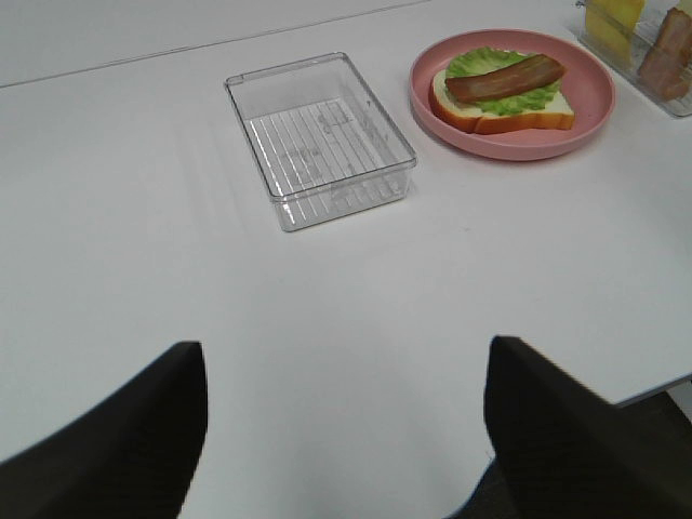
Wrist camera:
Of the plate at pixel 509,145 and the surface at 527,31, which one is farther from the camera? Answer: The surface at 527,31
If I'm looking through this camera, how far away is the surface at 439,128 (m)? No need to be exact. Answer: 0.54 meters
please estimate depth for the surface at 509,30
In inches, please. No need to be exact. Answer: 25 inches
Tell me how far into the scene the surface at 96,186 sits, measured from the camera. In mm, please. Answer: 519 millimeters
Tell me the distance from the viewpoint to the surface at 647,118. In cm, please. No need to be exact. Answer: 57 centimeters
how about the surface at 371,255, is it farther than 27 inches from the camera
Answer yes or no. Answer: No
